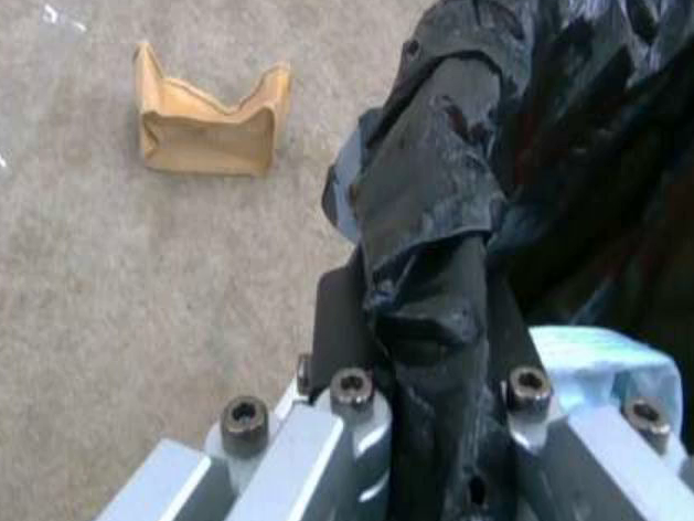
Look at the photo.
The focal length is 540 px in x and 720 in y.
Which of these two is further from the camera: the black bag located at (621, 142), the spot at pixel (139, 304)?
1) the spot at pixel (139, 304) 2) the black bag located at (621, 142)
1
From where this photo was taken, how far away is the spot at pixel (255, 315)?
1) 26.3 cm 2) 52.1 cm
2
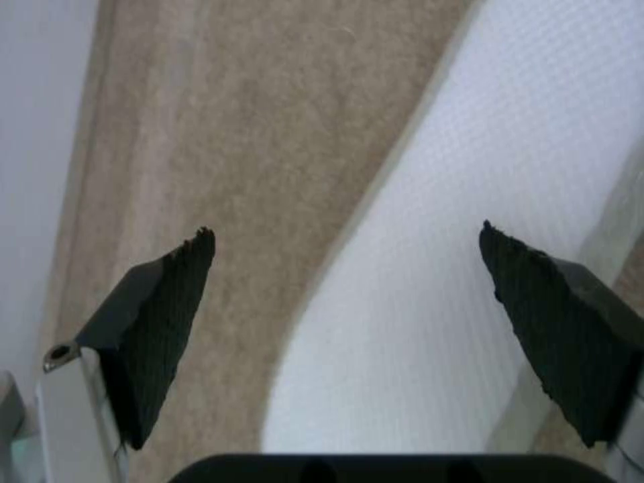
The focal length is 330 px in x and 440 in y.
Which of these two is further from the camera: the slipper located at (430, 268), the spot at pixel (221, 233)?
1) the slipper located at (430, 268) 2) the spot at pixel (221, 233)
2
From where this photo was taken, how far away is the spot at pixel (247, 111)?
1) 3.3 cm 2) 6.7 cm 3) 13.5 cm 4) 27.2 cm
4
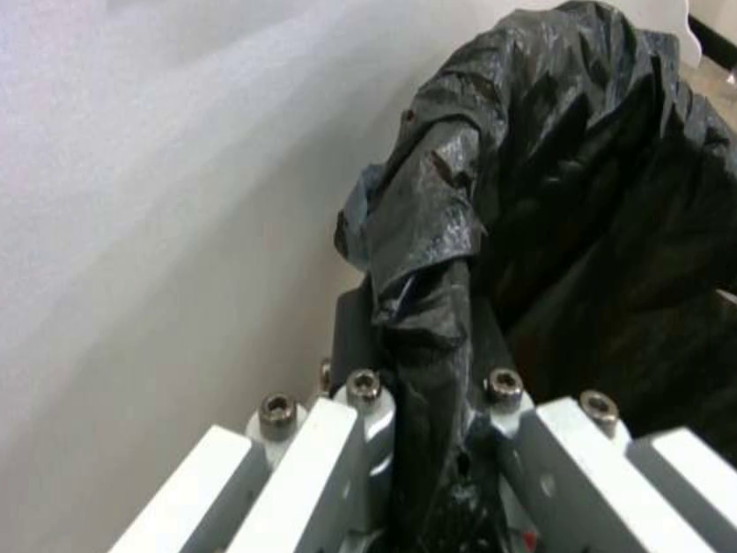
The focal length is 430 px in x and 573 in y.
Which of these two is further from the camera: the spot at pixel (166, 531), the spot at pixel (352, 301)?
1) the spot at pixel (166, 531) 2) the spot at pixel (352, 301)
2
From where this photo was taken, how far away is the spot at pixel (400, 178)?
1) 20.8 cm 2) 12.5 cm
2
